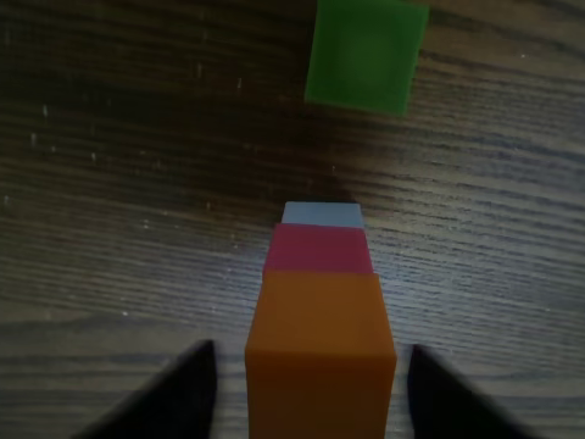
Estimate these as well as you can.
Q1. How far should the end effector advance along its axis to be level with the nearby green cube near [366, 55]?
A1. 1.3 in.

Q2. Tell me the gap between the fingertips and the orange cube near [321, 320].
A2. 1.0 in.

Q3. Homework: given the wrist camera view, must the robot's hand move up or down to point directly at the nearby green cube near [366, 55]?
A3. Up.

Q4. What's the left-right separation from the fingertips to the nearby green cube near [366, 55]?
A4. Right by 0.5 in.

